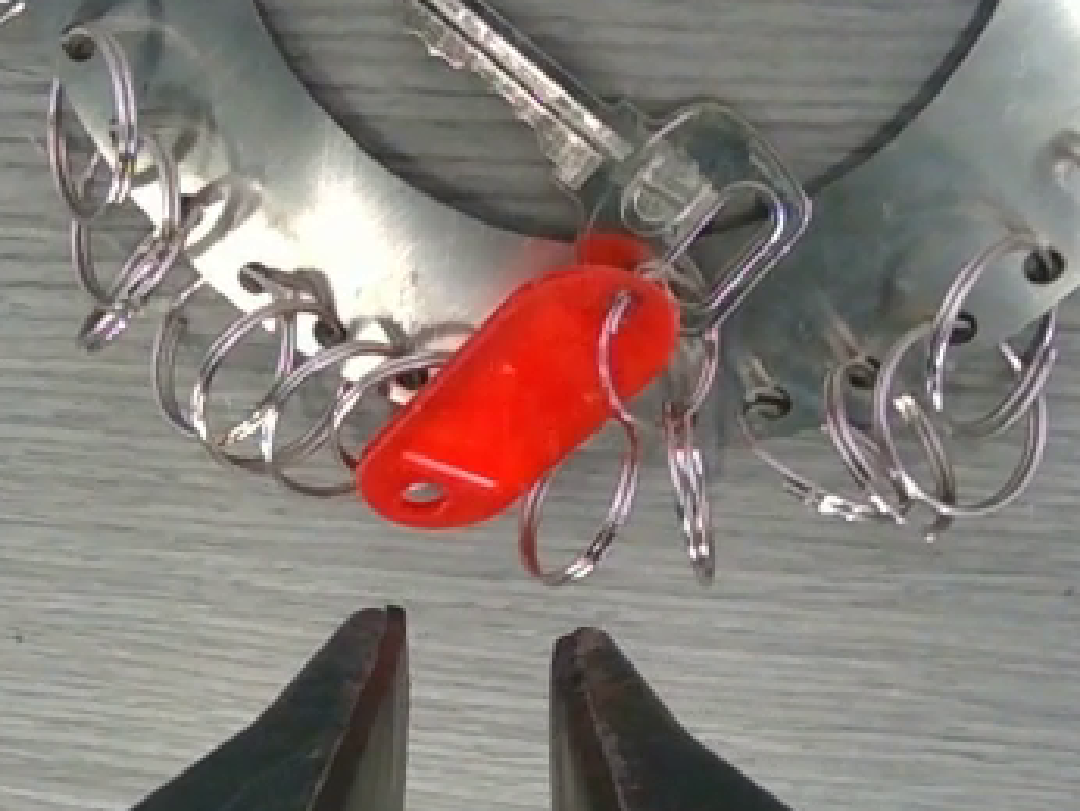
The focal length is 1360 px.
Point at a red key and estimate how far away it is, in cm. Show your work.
Pixel: (504, 416)
Edges: (388, 515), (649, 278)
Size in the image = sqrt((649 - 388)^2 + (515 - 278)^2) = 353 px
True size: about 4.4 cm
Distance from the camera = focal length * true size / size in the image = 1360 * 4.4 / 353 = 17.0 cm
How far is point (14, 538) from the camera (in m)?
0.199
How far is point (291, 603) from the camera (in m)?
0.195
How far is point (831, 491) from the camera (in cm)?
17.0
